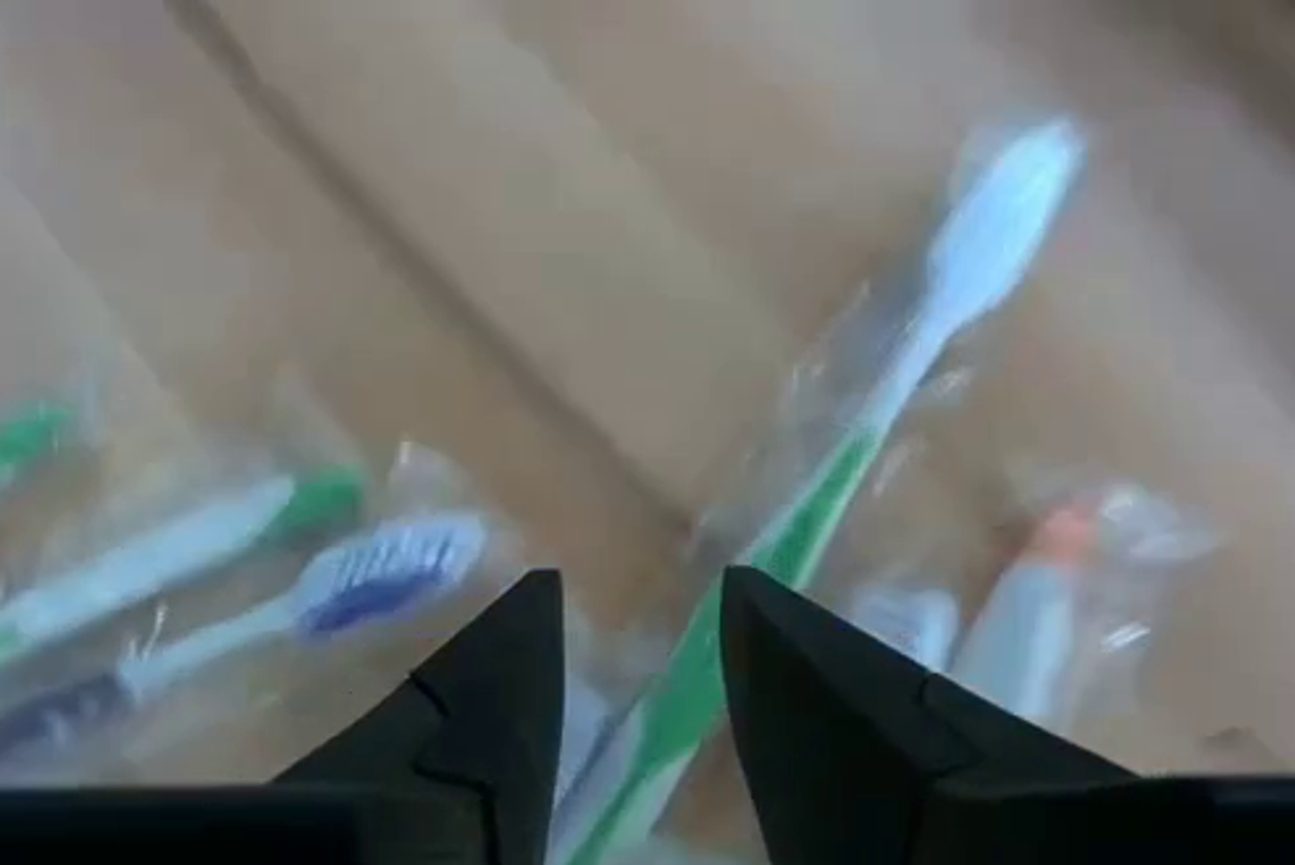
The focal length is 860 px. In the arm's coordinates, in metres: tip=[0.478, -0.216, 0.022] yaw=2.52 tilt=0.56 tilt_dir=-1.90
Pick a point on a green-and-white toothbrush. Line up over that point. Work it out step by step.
Green-and-white toothbrush: at (873, 450)
Where the gripper would land: (677, 617)
Error right in the image ≈ 0.032 m
Error up in the image ≈ 0.026 m
Image right, in the arm's axes = (cos(yaw), sin(yaw)) = (cos(2.52), sin(2.52)) = (-0.813, 0.582)
Image up, in the arm's axes = (-sin(yaw), cos(yaw)) = (-0.582, -0.813)
Move = error right · image right + error up · image up = 0.032 · (-0.813, 0.582) + 0.026 · (-0.582, -0.813) = (-0.041, -0.003) m
Goal = tip + move = (0.478, -0.216) + (-0.041, -0.003) = (0.437, -0.219) m
Length of the move = √((-0.041)² + (-0.003)²) = 0.041 m
Already lined up (within 0.02 m)? 0.041 ≥ 0.02, so no
